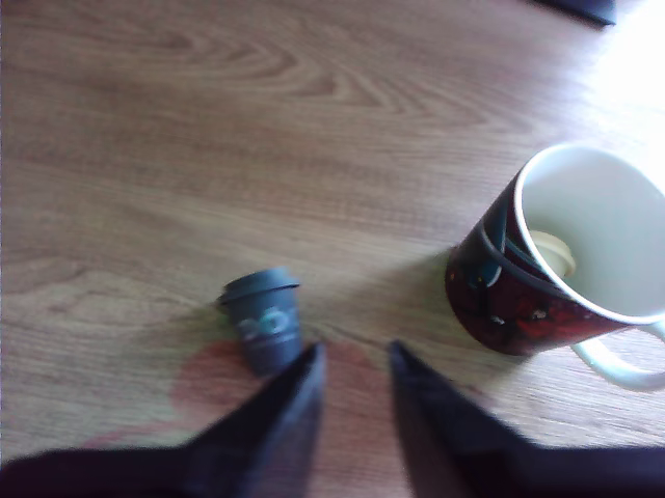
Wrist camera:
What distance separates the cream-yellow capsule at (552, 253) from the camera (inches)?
About 10 inches.
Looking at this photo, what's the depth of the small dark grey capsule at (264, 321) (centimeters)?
About 20 centimeters.
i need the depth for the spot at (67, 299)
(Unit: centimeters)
About 21 centimeters.
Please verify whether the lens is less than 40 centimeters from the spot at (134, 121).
Yes.
